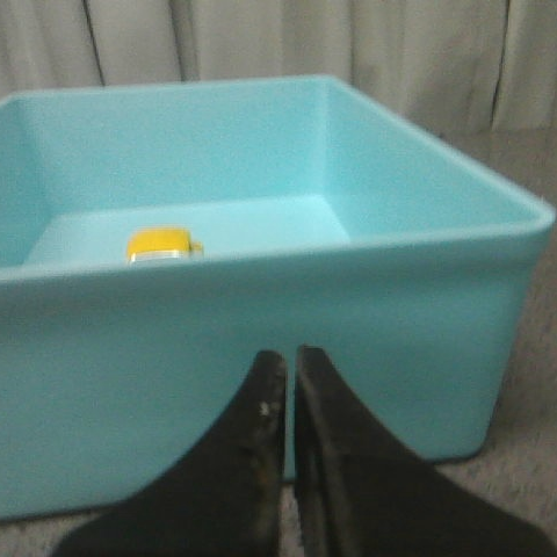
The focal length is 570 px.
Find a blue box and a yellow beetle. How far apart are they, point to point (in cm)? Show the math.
Blue box: pixel (72, 366), depth ~ 16.3 cm
Yellow beetle: pixel (163, 243), depth ~ 31.3 cm
Difference across the image ~ 3.9 cm
Depth difference = 31.3 - 16.3 = 15.0 cm
Total distance = sqrt(difference across the image**2 + depth difference**2) = sqrt(3.9**2 + 15.0**2) = 15.5 cm
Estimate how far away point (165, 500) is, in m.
0.061
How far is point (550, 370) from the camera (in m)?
0.269
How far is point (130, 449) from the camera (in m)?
0.184
